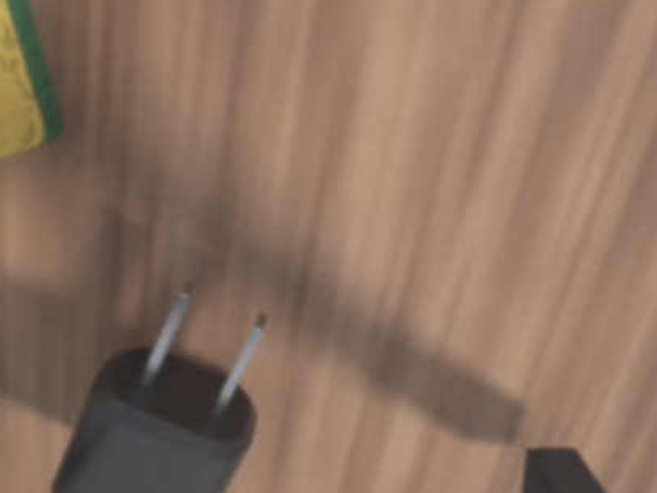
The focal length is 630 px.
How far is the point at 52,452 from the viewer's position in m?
0.126

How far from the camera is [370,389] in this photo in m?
0.118

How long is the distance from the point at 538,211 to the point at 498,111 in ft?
0.060

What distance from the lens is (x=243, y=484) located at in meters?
0.127

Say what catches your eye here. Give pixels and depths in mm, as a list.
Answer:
- charger [156, 444]: 97 mm

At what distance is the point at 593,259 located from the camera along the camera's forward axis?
10.8 centimetres

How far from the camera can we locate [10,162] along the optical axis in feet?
0.351

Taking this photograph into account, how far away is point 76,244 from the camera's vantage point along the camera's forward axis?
111mm

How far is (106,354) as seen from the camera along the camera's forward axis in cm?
11.8

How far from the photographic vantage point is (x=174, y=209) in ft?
0.355

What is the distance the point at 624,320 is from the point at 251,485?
3.14 inches

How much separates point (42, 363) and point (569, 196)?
0.329 ft

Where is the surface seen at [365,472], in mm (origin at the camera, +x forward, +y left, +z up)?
(125, -8, -46)

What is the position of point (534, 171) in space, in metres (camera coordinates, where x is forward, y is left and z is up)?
(0.103, -0.034, 0.012)
